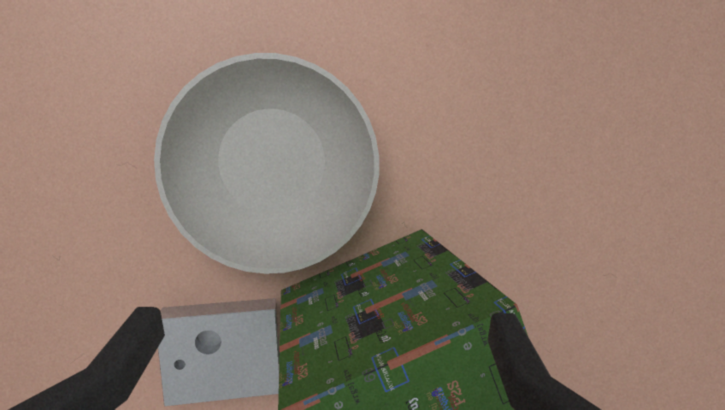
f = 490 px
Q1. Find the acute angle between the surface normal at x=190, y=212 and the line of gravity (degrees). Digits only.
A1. 64

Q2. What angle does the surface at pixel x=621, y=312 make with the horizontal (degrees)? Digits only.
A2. 0

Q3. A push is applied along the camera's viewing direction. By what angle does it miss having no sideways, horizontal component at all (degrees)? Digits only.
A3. 13

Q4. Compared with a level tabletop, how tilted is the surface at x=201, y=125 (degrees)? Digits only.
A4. 46

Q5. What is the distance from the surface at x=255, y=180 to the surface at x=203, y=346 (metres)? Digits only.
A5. 0.11

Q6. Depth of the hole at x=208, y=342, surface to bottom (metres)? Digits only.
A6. 0.01

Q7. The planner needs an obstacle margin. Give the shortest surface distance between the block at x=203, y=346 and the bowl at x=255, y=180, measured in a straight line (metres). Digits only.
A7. 0.03

